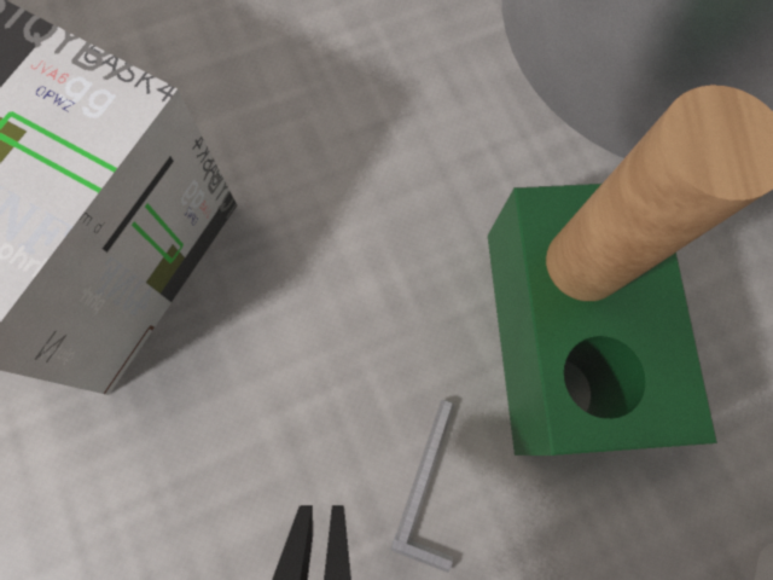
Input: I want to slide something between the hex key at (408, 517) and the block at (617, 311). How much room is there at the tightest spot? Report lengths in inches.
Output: 0.6 inches
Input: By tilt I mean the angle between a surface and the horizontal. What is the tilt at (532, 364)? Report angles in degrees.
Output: 90 degrees
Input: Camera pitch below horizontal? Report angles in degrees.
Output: 74 degrees
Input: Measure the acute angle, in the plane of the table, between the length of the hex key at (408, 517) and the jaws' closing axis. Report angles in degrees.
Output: 70 degrees
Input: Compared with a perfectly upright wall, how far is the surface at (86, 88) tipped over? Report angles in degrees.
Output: 90 degrees
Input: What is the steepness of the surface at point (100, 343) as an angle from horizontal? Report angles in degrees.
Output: 90 degrees
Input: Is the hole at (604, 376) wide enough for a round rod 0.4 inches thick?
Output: Yep
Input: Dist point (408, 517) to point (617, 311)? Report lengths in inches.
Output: 2.9 inches
